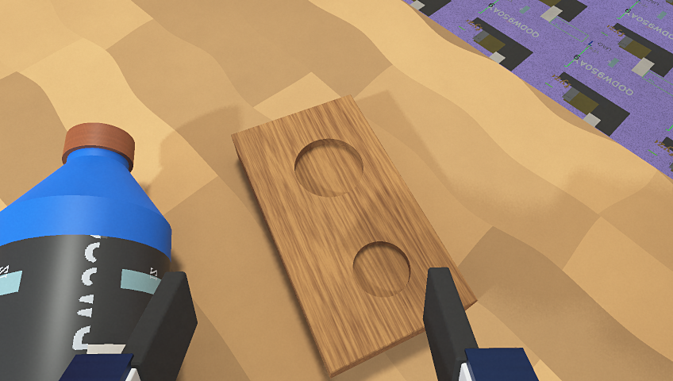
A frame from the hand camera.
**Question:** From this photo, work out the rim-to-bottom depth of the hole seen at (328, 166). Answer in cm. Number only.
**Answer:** 0.6

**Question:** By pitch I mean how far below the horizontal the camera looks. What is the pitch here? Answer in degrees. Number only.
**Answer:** 61

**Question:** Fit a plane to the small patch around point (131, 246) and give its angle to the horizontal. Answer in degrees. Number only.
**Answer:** 52

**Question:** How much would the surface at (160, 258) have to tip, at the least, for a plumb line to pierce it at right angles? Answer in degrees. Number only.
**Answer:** 80

